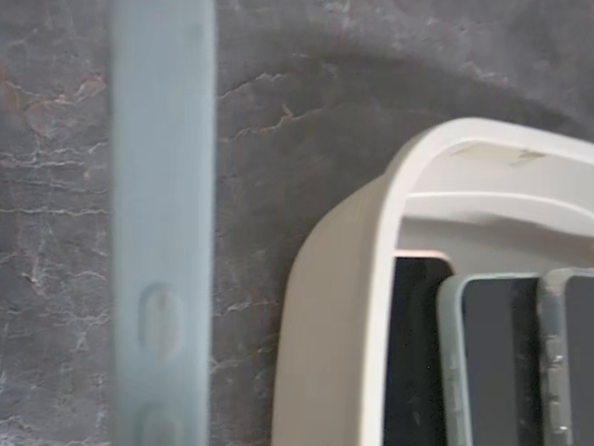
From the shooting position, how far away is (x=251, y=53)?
0.265 meters

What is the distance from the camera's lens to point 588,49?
472 millimetres

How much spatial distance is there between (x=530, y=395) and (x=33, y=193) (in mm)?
244

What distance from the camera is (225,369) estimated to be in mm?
232

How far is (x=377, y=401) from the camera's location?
6.89 inches

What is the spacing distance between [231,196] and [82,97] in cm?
8.0

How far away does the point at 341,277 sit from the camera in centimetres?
20.2

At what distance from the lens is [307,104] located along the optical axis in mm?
284

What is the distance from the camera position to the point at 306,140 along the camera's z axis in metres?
0.281

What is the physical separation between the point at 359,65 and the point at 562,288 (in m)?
0.143

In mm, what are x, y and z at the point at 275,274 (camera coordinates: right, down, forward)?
(-12, 24, 257)

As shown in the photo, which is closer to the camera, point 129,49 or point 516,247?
point 129,49

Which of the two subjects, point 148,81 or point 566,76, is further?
point 566,76

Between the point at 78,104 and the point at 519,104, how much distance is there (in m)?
0.308

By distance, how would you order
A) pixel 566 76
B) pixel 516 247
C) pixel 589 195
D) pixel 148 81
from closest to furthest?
pixel 148 81 < pixel 589 195 < pixel 516 247 < pixel 566 76

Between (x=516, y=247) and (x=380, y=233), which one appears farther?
(x=516, y=247)

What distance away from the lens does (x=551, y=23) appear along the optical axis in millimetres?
444

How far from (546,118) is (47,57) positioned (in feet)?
1.141

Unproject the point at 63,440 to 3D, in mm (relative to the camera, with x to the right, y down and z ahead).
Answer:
(-88, 78, 181)

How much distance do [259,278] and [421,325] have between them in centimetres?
7.4

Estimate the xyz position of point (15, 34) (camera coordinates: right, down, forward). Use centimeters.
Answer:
(-11.1, -7.1, 18.9)

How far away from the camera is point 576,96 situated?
1.482 feet

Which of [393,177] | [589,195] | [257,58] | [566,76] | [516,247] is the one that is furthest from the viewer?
[566,76]
